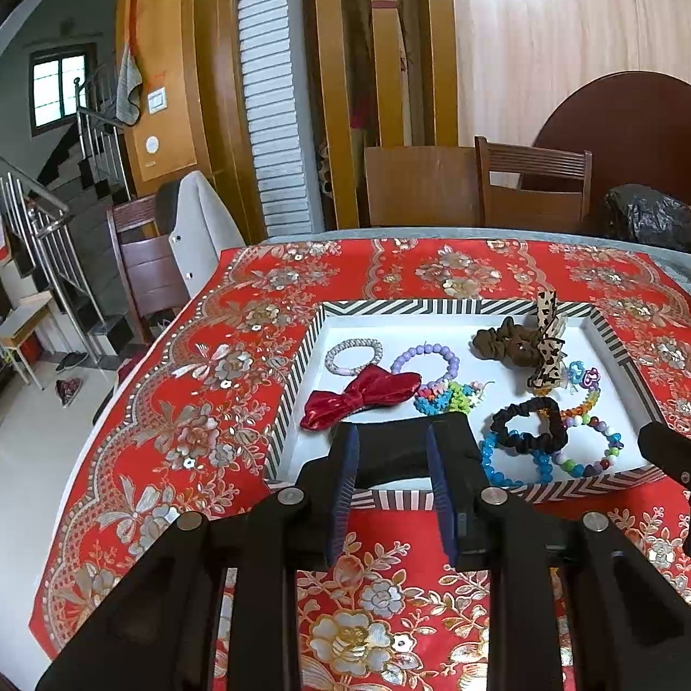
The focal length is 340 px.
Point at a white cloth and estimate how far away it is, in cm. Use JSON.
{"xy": [206, 230], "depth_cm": 81.6}
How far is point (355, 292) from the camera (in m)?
0.473
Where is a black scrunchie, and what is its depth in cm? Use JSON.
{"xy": [551, 441], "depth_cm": 24.3}
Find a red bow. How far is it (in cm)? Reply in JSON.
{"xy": [373, 387], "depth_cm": 29.6}
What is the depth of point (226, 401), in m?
0.318
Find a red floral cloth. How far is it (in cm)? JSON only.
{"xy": [392, 617], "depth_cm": 16.5}
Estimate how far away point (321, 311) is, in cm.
37.4
